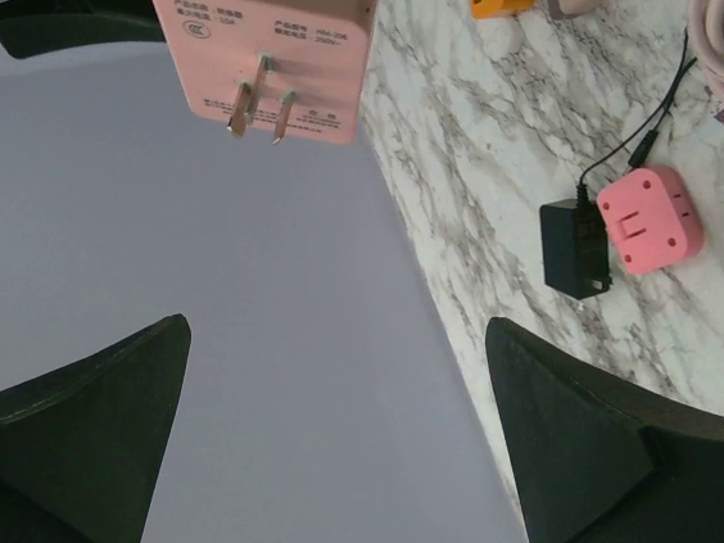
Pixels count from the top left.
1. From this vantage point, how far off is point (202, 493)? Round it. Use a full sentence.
Point (202, 493) sits 24 inches from the camera.
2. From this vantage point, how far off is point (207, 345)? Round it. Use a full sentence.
Point (207, 345) sits 27 inches from the camera.
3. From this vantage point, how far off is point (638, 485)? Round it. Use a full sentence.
Point (638, 485) sits 3 inches from the camera.
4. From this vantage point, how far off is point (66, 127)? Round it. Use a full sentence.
Point (66, 127) sits 31 inches from the camera.
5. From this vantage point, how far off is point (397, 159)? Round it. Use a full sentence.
Point (397, 159) sits 30 inches from the camera.
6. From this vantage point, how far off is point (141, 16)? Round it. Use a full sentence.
Point (141, 16) sits 8 inches from the camera.
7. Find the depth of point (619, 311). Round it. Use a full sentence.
Seen from the camera, point (619, 311) lies at a depth of 16 inches.
